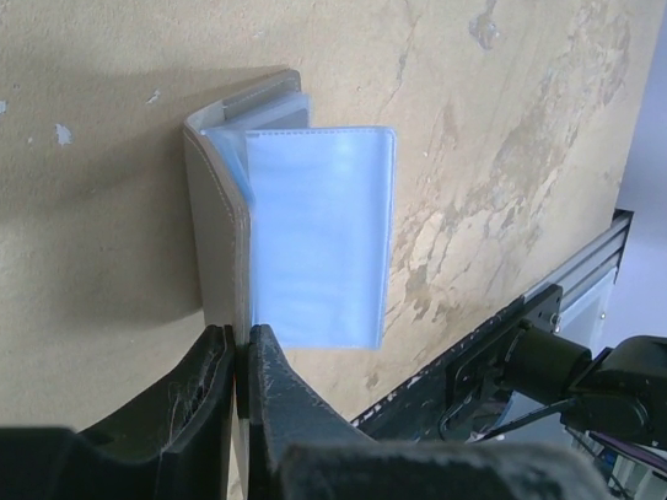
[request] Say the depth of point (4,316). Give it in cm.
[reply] Approximately 17.1 cm.
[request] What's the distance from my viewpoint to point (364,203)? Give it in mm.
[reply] Around 195 mm.
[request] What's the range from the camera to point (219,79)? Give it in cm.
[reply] Estimated at 20.8 cm.
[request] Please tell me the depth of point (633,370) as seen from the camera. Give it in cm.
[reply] Roughly 42.3 cm from the viewpoint.
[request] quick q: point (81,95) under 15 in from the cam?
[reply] Yes
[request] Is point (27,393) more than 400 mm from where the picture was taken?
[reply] No
